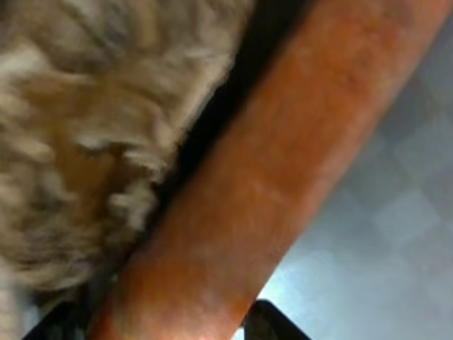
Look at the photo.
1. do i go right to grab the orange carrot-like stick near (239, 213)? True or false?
true
